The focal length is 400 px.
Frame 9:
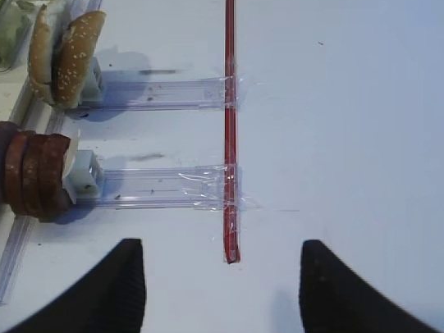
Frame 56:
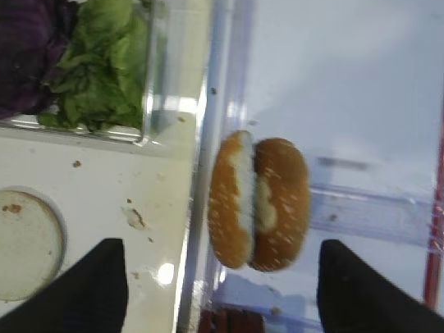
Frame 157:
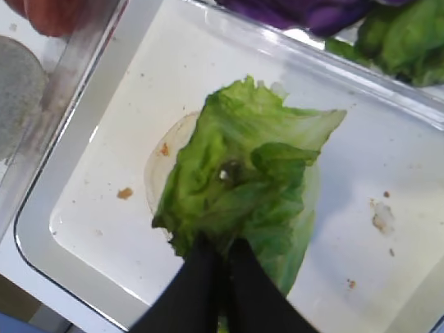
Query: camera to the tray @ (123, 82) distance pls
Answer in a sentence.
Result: The tray @ (123, 82) sits about 11 inches away.
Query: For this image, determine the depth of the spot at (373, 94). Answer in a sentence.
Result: Its depth is about 10 inches.
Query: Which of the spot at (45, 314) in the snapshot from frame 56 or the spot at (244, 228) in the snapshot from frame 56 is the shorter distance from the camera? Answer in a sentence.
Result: The closer one is the spot at (45, 314) in the snapshot from frame 56.
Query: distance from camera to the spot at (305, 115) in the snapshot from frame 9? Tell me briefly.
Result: About 15 inches.
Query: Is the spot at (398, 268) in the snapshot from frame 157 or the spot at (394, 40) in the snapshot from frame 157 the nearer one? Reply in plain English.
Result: Going with the spot at (394, 40) in the snapshot from frame 157.
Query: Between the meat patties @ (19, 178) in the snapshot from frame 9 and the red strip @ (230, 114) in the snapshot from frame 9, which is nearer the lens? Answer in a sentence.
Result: Pretty sure it's the meat patties.
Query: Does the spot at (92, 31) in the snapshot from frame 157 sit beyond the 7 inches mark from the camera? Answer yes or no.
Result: yes
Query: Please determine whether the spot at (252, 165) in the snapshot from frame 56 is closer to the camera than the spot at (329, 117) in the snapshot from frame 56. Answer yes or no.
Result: yes
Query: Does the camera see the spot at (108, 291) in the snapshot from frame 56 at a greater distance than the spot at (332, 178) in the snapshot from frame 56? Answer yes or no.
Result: no
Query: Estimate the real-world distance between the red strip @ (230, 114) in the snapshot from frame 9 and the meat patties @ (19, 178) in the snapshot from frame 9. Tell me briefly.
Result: Roughly 7 inches.
